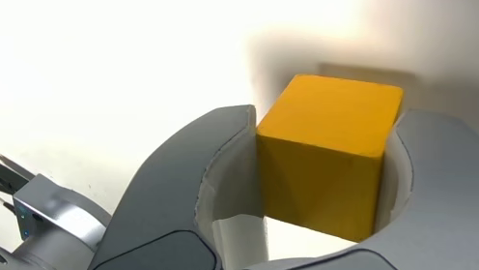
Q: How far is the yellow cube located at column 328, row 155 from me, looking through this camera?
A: I'd say 10.2 centimeters.
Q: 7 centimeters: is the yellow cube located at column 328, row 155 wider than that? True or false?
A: False
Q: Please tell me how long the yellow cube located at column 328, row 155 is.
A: My estimate is 5.0 centimeters.
